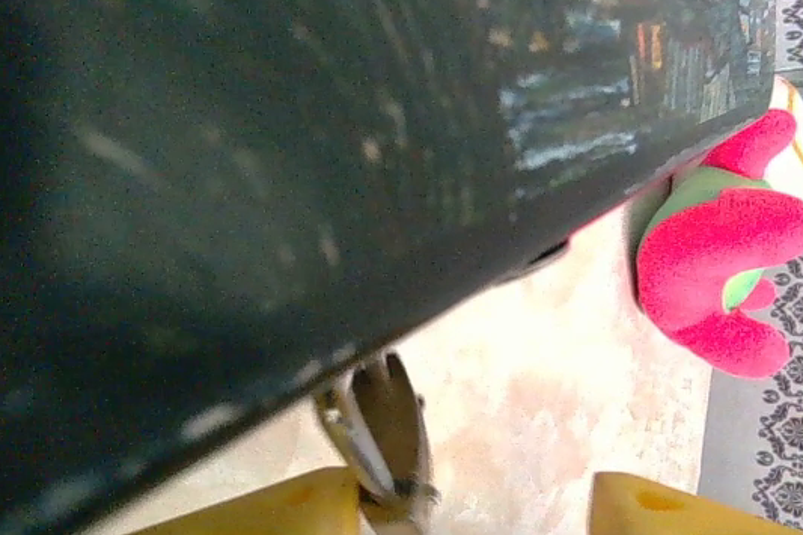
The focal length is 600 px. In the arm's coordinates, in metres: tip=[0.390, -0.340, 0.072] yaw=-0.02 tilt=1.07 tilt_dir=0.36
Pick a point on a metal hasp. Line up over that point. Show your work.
Metal hasp: at (396, 457)
Spot straight below the gripper: (241, 426)
Gap right in the picture ≈ -0.006 m (measured in the arm's xy plane; from this camera angle, the point appears right of the landing spot)
Gap up in the picture ≈ 0.006 m (measured in the arm's xy plane; from this camera angle, the point appears below the landing spot)
Picture right, in the arm's axes = (cos(yaw), sin(yaw)) = (cos(-0.02), sin(-0.02)) = (1.000, -0.020)
Picture up, in the arm's axes = (-sin(yaw), cos(yaw)) = (0.020, 1.000)
Move = gap right × picture right + gap up × picture up = -0.006 × (1.000, -0.020) + 0.006 × (0.020, 1.000) = (-0.006, 0.006) m
Target = tip + move = (0.390, -0.340) + (-0.006, 0.006) = (0.384, -0.334) m
Distance to move = √((-0.006)² + 0.006²) = 0.008 m
Lined up to begin with (within 0.02 m)? 0.008 < 0.02, so yes
